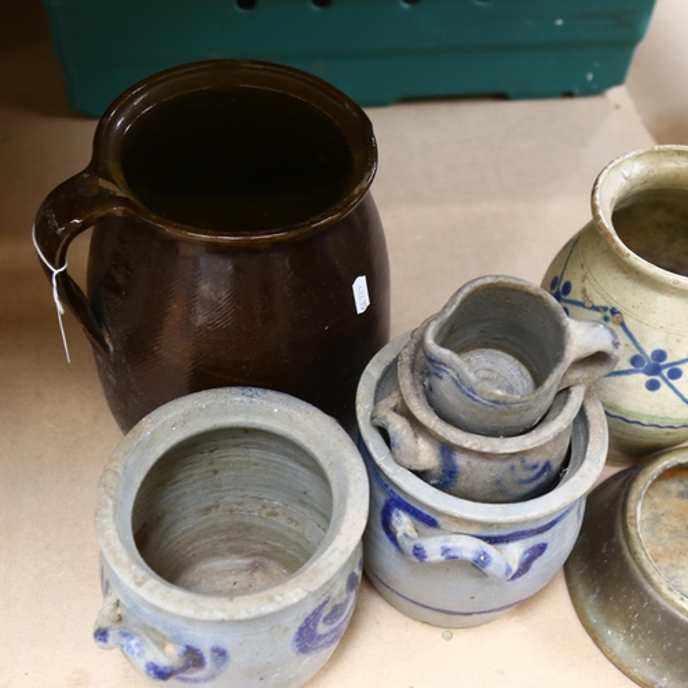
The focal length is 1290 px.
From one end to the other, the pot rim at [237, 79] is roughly 20.1cm.
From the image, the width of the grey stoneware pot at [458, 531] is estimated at 14.3cm.
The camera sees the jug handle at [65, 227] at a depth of 87.1cm.
